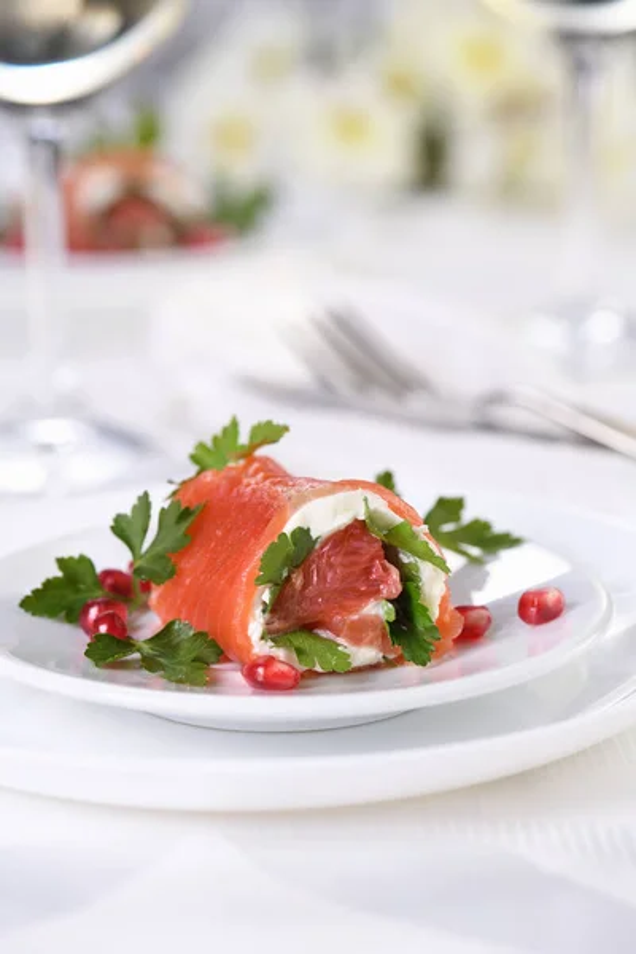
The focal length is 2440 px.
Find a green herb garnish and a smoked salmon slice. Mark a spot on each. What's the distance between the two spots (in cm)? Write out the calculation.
Green herb garnish: pixel (162, 652), depth: about 42.2 cm
Smoked salmon slice: pixel (307, 589), depth: about 43.1 cm
Offset in the image plane: about 2.7 cm
Depth offset = 43.1 - 42.2 = 0.9 cm
Total distance = sqrt(offset in the image plane^2 + depth offset^2) = sqrt(2.7^2 + 0.9^2) = 2.8 cm
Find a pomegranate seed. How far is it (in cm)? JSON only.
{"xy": [271, 674], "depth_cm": 41.0}
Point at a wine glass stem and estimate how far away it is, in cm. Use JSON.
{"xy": [43, 252], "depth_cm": 68.5}
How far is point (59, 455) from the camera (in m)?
0.657
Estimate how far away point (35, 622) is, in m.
0.448
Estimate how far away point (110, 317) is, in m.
0.848
